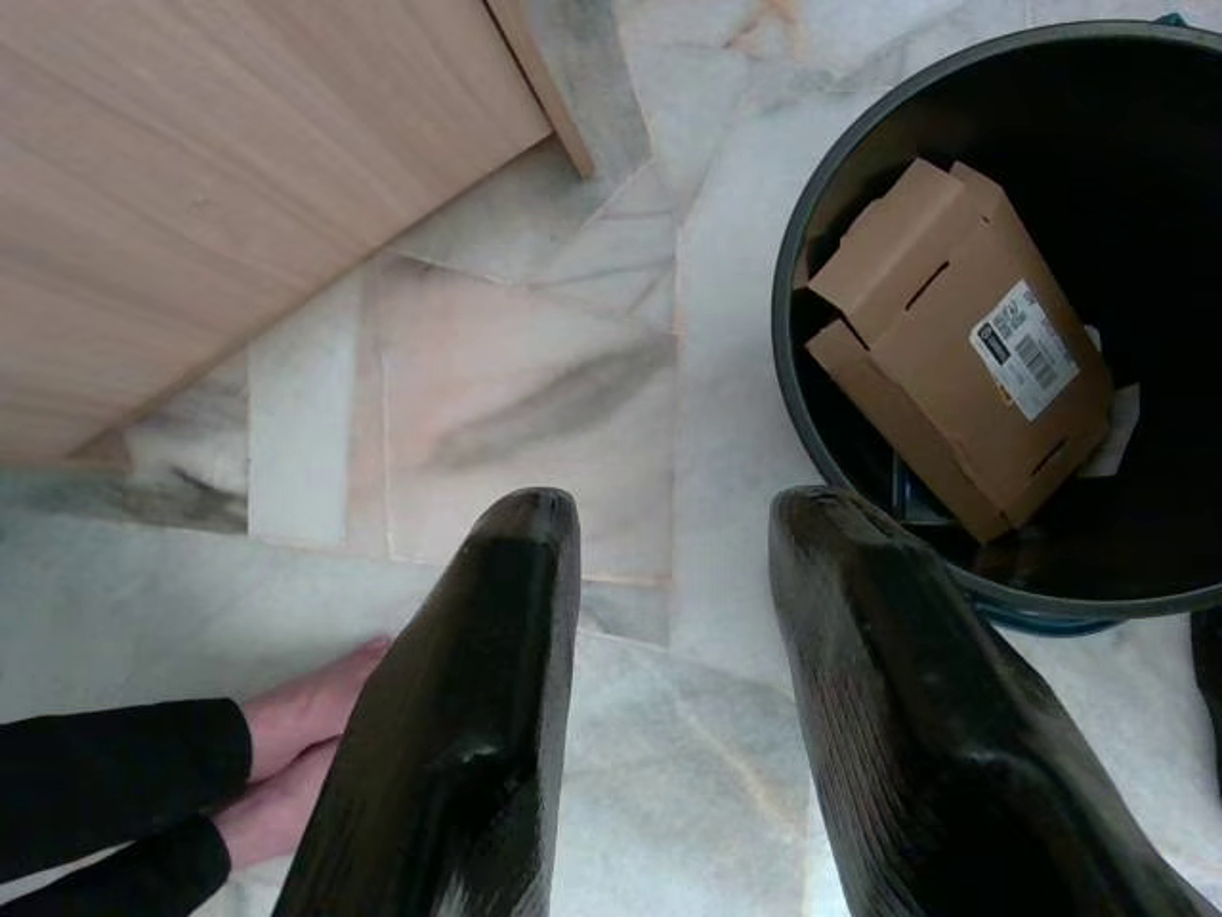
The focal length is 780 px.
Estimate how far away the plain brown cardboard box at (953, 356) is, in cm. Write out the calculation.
Physical span ≈ 15.4 cm
Endpoints: (875, 426), (1050, 272)
Span in pixels = √((1050 − 875)² + (426 − 272)²) = 233 px
Depth = focal length × physical span ÷ span in pixels = 780 × 15.4 ÷ 233 = 51.6 cm
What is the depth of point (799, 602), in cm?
8.8
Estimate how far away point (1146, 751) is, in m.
0.588
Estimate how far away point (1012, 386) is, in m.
0.525
